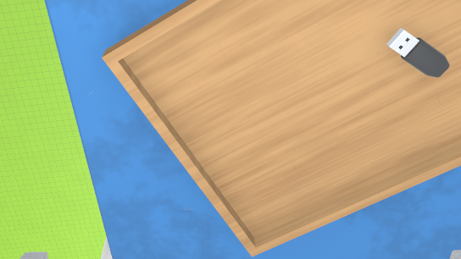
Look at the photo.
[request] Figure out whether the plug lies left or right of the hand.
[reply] right
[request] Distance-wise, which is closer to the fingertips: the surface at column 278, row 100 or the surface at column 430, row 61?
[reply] The nearer one: the surface at column 278, row 100.
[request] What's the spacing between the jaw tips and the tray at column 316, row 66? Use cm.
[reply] roughly 16.1 cm
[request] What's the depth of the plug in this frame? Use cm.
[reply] The depth is 24.6 cm.
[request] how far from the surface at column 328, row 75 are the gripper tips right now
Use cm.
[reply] 16.5 cm, roughly.
